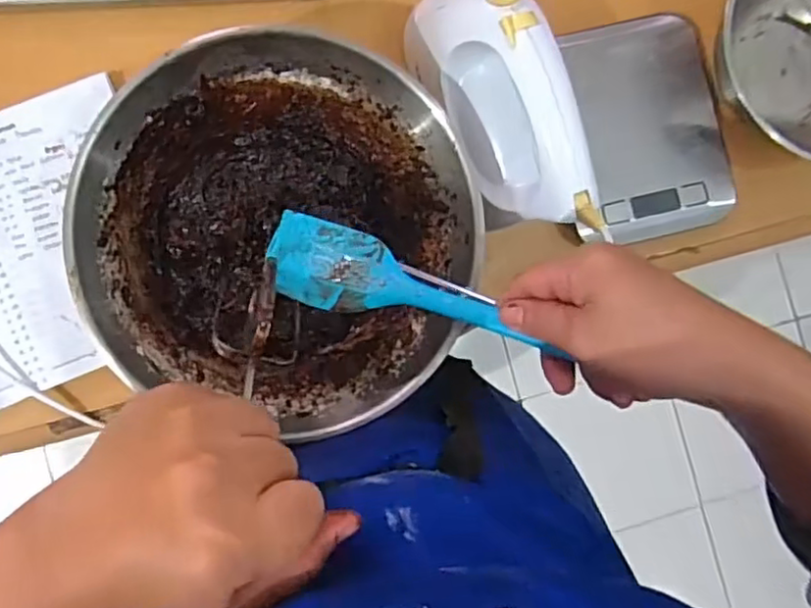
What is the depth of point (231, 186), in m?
0.406
